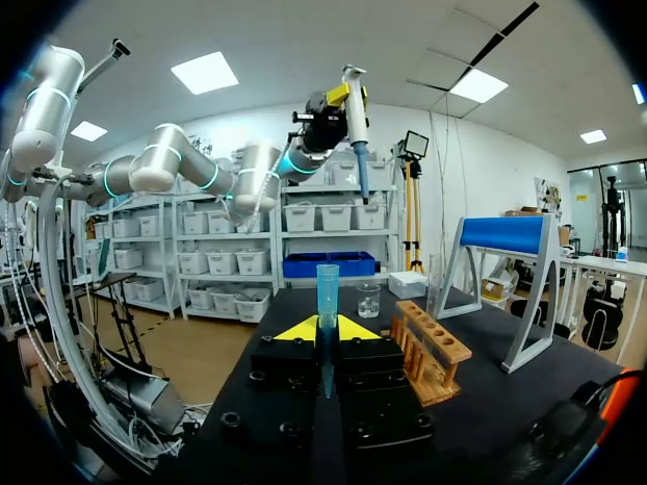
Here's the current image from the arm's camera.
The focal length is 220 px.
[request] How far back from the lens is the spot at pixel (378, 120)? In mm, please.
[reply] Approx. 2463 millimeters.
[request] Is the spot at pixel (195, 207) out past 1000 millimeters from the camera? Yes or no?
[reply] Yes.
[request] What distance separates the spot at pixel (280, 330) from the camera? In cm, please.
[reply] Approx. 51.6 centimeters.
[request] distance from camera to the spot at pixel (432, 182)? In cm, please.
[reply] Approx. 252.1 centimeters.
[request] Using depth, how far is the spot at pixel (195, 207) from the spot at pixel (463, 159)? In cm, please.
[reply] Approx. 372.6 centimeters.
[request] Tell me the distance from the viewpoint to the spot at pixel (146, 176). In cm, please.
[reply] Approx. 38.9 centimeters.
